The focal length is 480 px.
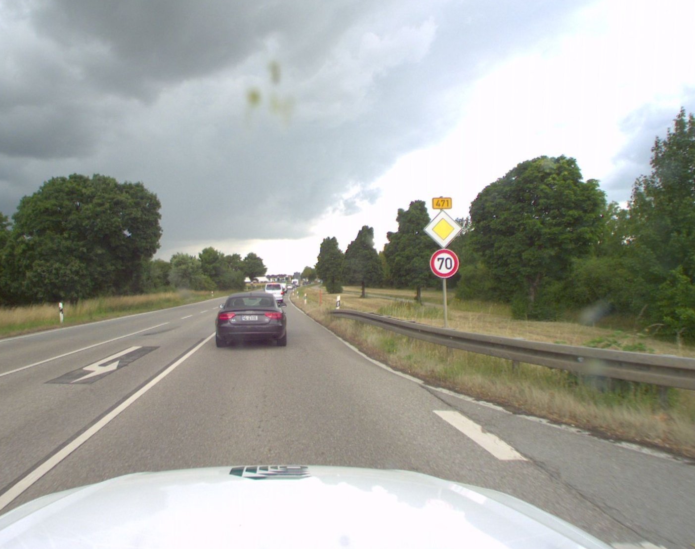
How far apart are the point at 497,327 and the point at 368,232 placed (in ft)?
144

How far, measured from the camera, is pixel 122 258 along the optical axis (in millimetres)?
36252

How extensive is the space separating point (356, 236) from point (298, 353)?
201 feet

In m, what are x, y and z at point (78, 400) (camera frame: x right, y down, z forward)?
(-3.78, 1.74, 6.10)

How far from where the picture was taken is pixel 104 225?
30645mm

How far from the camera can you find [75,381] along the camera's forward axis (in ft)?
23.8

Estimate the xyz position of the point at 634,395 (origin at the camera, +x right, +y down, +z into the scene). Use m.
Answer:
(3.02, 1.30, 5.84)

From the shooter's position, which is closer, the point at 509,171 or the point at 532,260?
the point at 532,260

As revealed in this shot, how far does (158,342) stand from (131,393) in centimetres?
693

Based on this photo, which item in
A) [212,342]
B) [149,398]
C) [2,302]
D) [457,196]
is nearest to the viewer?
[149,398]

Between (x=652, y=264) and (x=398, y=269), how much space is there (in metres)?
27.0

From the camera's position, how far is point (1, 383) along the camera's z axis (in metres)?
7.09

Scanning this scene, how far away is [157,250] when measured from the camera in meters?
35.0

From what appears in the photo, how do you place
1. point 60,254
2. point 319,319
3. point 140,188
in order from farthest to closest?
point 140,188 > point 60,254 > point 319,319

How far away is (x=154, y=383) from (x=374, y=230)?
6400 centimetres

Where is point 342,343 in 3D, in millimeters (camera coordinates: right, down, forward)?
(-243, 1801, 12809)

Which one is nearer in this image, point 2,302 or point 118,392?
point 118,392

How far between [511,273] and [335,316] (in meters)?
15.4

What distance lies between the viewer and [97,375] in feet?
25.8

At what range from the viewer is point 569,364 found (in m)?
6.36

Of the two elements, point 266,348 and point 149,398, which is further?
point 266,348

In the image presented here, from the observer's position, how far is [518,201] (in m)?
31.8

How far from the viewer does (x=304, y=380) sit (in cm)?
771
